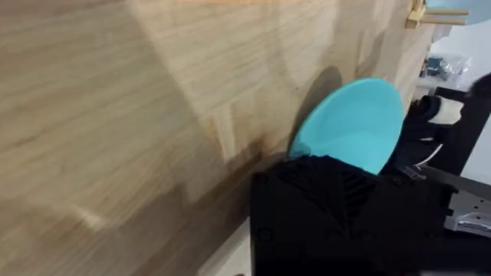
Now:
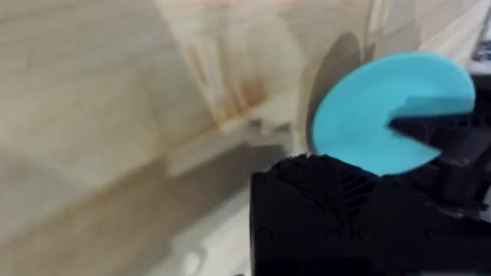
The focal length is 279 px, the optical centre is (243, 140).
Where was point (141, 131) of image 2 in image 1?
[160, 208]
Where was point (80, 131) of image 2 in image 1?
[103, 223]
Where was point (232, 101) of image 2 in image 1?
[241, 159]
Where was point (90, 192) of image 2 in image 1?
out of view
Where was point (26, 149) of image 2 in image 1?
[49, 256]
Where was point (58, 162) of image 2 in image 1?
[80, 260]
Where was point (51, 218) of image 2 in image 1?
out of view
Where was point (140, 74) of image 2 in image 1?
[163, 154]
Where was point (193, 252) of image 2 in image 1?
out of view
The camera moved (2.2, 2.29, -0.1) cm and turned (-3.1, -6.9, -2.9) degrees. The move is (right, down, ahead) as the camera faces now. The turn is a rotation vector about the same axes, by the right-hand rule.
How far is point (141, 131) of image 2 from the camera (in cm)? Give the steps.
In image 1: (160, 208)
Lens distortion: small
Corrected for the turn = (160, 208) rotated by (3.1, 6.9, 2.9) degrees = (193, 187)
Parallax in y = 187 - 131 = 56 px
Pixels from centre = 187 - 140 = 47 px
Depth = (focal length × move down - pixels from centre × move ahead) / parallax = (279 × 2.29 - 47 × (-0.1)) / 56 = (638.91 - (-4.7)) / 56 = 643.61 / 56 = 11.5 cm
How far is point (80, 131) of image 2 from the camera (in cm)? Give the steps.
In image 1: (103, 223)
Lens distortion: small
Corrected for the turn = (103, 223) rotated by (3.1, 6.9, 2.9) degrees = (141, 197)
Parallax in y = 197 - 131 = 66 px
Pixels from centre = 197 - 140 = 57 px
Depth = (focal length × move down - pixels from centre × move ahead) / parallax = (279 × 2.29 - 57 × (-0.1)) / 66 = (638.91 - (-5.7)) / 66 = 644.61 / 66 = 9.8 cm
